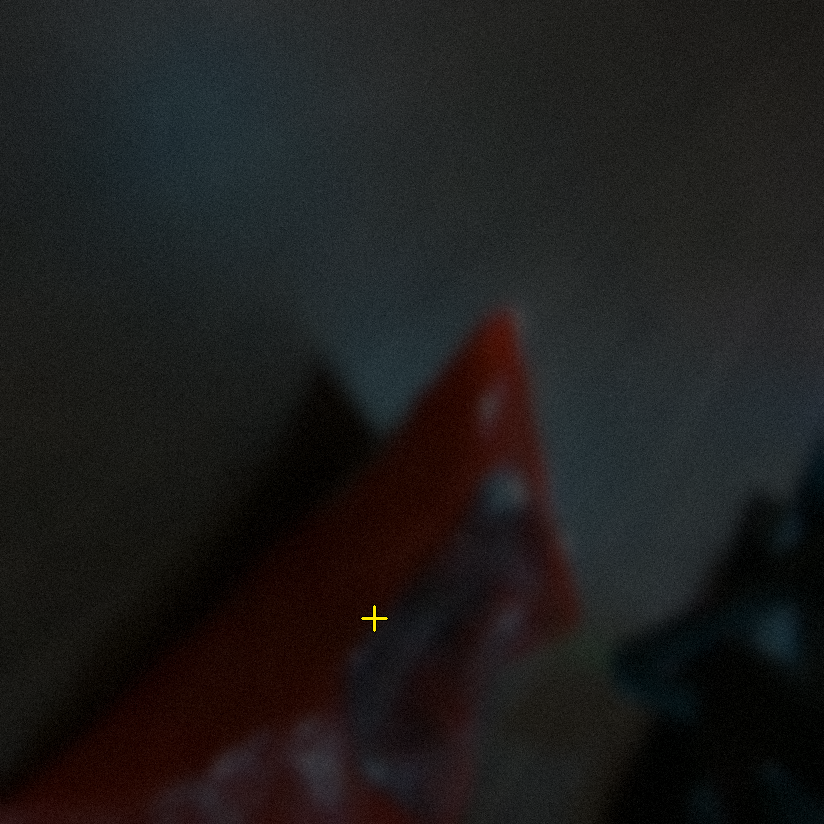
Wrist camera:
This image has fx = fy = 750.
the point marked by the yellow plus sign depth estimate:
0.142 m
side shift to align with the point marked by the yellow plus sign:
right: 0.010 m
